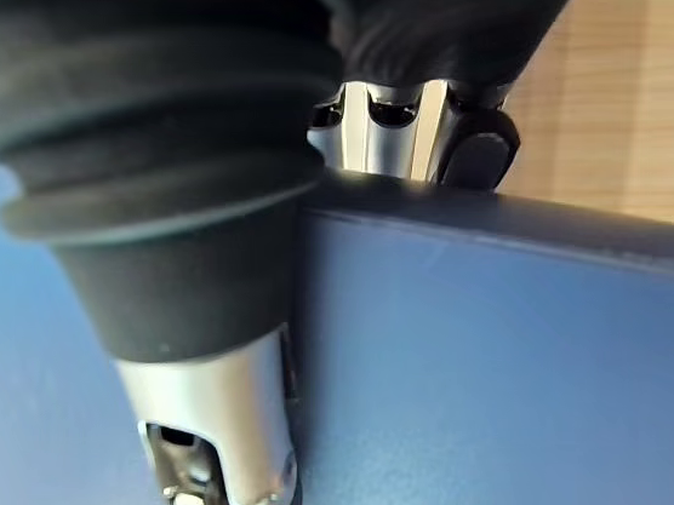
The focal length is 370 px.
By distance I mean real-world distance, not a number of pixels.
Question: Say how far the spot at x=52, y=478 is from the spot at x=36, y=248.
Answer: Around 3.0 in.

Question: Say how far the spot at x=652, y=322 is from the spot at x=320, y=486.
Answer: Around 3.1 in.

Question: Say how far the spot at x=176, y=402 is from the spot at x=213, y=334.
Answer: Around 0.6 in.

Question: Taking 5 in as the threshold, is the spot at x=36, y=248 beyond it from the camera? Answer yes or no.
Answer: No.

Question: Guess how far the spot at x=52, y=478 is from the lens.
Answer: Looks like 4.2 in.

